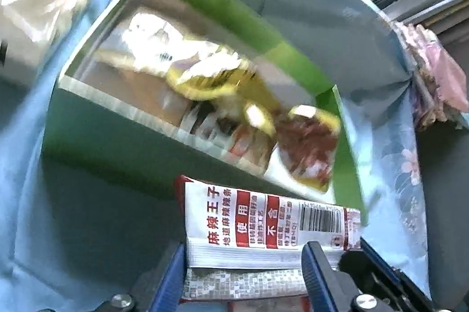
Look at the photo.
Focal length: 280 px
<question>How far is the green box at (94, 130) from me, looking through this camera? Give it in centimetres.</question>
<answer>about 12 cm</answer>
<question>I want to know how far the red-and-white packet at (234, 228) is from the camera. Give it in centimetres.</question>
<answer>about 13 cm</answer>
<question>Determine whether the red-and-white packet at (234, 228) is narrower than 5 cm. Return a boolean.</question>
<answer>true</answer>
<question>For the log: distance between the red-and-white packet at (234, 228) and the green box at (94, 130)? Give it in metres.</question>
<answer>about 0.09 m</answer>
